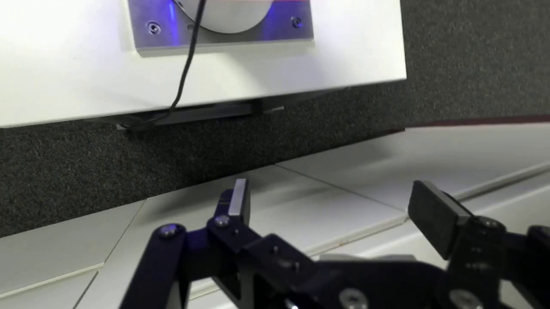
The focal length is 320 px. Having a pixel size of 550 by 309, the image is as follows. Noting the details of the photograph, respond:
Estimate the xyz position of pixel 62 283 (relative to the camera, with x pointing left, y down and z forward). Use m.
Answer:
(0.344, 0.205, 0.507)

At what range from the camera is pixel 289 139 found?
1.50 m

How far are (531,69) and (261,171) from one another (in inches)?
76.66

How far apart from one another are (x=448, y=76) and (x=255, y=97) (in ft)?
5.59

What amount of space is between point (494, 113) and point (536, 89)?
0.38 meters

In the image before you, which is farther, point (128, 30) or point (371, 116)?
point (371, 116)

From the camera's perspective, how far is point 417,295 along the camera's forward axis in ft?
0.26

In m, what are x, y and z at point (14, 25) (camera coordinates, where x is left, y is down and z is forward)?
(0.324, -0.161, 0.389)

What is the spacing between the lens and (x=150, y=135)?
1.29 m

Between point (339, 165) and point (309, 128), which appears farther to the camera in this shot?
point (309, 128)

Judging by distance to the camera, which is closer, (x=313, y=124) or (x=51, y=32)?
(x=51, y=32)

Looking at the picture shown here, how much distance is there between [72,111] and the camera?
16.16 inches

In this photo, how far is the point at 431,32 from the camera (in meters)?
1.76

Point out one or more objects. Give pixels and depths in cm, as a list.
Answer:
- white cupboard fronts [309, 201]: 66.1 cm

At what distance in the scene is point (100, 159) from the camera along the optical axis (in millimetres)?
1251

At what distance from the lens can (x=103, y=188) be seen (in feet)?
4.14

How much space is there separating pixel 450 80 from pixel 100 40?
188.2cm

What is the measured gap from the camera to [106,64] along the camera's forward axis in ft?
1.38
